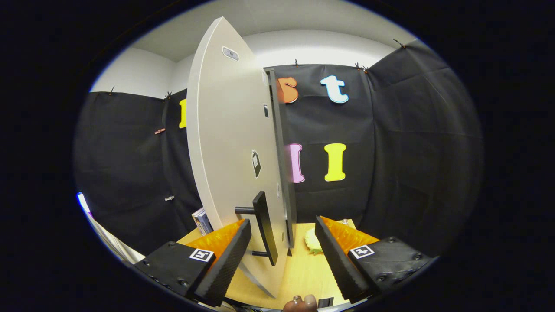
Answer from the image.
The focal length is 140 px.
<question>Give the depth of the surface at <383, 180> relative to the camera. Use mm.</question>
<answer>786 mm</answer>
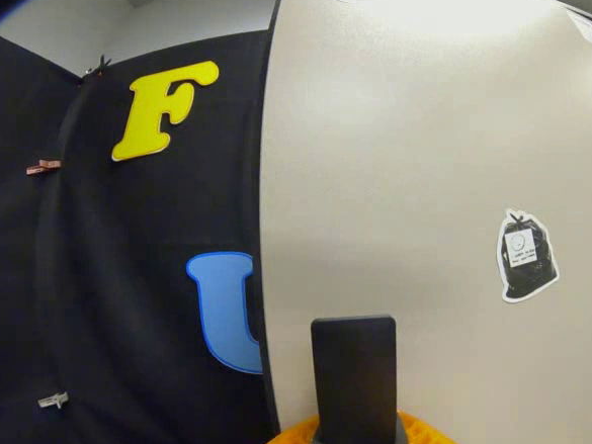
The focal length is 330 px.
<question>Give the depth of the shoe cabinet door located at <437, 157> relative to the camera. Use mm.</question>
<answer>172 mm</answer>
